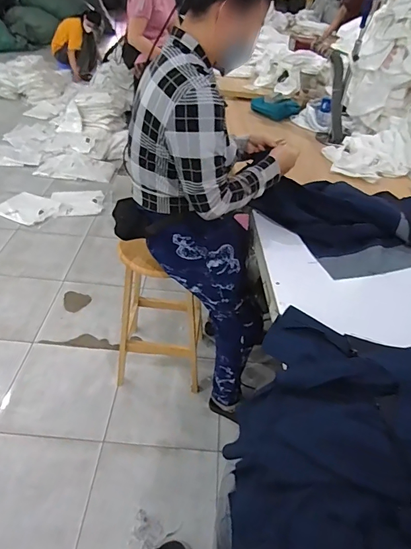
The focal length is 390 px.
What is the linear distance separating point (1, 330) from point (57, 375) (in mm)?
335

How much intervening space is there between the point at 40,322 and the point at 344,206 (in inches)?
49.78

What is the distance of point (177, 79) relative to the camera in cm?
78.5

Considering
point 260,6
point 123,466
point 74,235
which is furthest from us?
point 74,235

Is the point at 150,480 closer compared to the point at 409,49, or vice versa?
the point at 150,480

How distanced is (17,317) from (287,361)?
1278mm

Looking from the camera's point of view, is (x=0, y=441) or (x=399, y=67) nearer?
(x=0, y=441)

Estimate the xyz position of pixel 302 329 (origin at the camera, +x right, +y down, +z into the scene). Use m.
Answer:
(0.194, 0.110, 0.777)

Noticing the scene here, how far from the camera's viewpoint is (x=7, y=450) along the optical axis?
4.045ft

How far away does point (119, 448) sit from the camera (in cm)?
128.6

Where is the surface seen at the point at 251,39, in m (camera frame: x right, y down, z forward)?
(0.102, -0.524, 0.873)

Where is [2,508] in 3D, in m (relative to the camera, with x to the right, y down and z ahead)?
(-0.578, 0.665, 1.114)

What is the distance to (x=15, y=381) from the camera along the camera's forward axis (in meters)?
1.431

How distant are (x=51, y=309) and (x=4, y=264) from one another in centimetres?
41.2

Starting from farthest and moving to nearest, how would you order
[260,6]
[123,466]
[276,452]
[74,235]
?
[74,235] → [123,466] → [260,6] → [276,452]

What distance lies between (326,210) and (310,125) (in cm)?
69.1

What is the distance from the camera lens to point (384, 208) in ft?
3.491

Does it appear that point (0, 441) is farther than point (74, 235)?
No

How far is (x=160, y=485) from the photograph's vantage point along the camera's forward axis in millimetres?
1195

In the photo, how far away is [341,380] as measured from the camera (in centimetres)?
62.5

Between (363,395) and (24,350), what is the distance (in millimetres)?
1350

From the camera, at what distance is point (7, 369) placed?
1.505m

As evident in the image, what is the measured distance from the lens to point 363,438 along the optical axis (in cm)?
54.2
